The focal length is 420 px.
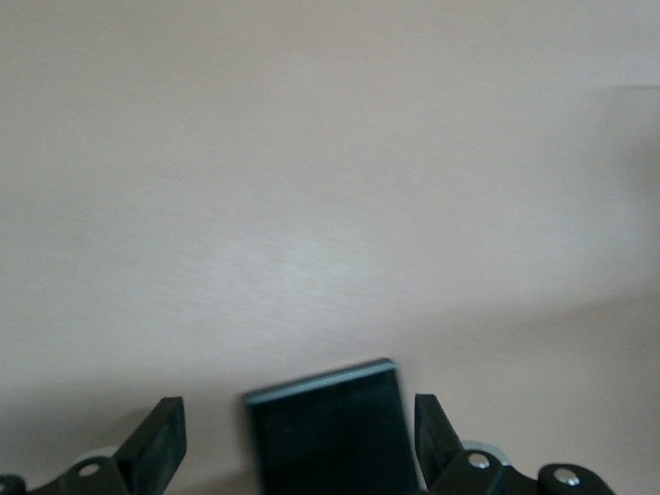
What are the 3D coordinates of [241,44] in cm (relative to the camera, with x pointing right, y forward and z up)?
(-4.9, 22.9, 11.2)

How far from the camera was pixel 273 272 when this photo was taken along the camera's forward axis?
0.207 m

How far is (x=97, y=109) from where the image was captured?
0.661 feet

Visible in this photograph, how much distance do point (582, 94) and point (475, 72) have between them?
8.6 cm

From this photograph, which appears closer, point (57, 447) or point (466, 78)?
point (57, 447)

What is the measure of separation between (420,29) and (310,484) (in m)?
0.266

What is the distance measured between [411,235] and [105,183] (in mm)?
157

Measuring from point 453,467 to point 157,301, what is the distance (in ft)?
0.467

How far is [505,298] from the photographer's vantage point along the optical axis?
238 millimetres

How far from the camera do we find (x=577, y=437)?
23.2 centimetres

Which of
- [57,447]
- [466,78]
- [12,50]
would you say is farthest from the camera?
[466,78]

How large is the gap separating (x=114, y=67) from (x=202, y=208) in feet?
0.279

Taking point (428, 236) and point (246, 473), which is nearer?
point (246, 473)

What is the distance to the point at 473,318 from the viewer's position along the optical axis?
23.0 cm

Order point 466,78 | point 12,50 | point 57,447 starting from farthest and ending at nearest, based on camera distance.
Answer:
1. point 466,78
2. point 12,50
3. point 57,447

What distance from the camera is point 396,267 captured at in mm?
225

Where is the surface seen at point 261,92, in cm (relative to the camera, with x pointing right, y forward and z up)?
(-3.7, 22.6, 8.4)

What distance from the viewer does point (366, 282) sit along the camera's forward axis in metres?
0.219

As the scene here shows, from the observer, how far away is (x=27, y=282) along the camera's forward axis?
0.178 m

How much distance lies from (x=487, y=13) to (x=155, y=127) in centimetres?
23.1

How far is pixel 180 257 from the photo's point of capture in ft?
0.646

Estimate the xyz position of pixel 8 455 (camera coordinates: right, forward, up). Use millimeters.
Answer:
(-127, 163, -82)

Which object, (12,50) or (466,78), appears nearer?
(12,50)
